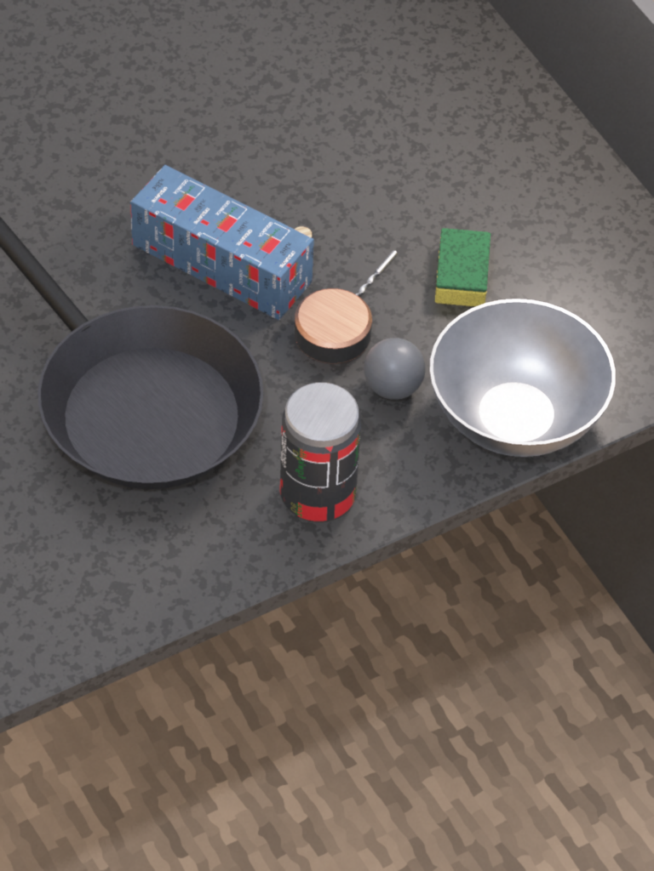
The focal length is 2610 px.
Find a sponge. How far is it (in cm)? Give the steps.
Position in the image: (462, 267)
Edges: (437, 265), (487, 269)
Span in the image = √((487 - 437)² + (269 - 265)²) = 50 px
True span ≈ 5.5 cm
Depth = focal length × true span / span in the image = 2610 × 5.5 / 50 = 287.1 cm
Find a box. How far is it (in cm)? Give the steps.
Position in the image: (221, 241)
Edges: (133, 197), (307, 285)
Span in the image = √((307 - 133)² + (285 - 197)²) = 195 px
True span ≈ 21.7 cm
Depth = focal length × true span / span in the image = 2610 × 21.7 / 195 = 290.4 cm
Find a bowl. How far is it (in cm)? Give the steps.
Position in the image: (521, 377)
Edges: (432, 378), (614, 378)
Span in the image = 614 - 432 = 182 px
True span ≈ 19.4 cm
Depth = focal length × true span / span in the image = 2610 × 19.4 / 182 = 278.2 cm
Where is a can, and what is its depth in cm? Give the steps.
Position in the image: (333, 326)
Edges: (295, 325), (371, 325)
Span in the image = 371 - 295 = 76 px
True span ≈ 8.4 cm
Depth = focal length × true span / span in the image = 2610 × 8.4 / 76 = 288.5 cm
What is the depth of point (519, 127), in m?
3.097
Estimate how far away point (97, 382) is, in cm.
284.1
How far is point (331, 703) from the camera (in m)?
3.478
